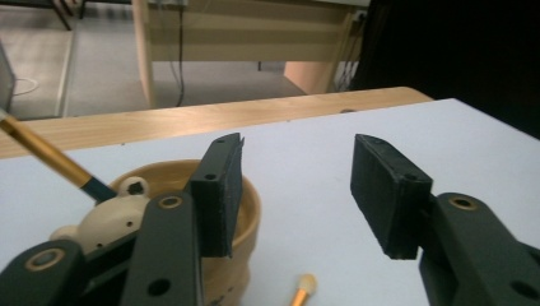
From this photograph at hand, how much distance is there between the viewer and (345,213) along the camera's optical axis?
0.253 metres

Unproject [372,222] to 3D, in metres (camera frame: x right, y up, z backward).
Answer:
(0.033, -0.022, -0.089)

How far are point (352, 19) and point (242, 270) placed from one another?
182.5 centimetres

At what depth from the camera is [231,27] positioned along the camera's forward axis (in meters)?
1.439

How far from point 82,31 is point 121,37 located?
376mm

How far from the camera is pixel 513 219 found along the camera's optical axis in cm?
28.3

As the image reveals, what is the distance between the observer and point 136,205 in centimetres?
9.6

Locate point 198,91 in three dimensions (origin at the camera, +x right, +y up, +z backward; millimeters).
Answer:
(-500, 431, -1930)

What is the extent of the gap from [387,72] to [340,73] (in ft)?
1.618

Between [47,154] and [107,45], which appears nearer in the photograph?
[47,154]

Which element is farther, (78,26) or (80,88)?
(78,26)

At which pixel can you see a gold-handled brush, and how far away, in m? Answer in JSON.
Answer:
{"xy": [49, 153], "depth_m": 0.105}

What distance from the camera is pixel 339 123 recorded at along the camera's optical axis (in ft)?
1.286

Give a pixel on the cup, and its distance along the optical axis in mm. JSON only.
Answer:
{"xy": [246, 211], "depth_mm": 149}

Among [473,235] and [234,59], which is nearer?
[473,235]

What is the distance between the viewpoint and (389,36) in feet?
4.425

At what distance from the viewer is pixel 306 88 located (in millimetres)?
2161

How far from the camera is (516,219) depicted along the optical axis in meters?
0.283

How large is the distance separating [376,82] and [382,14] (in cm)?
32.3
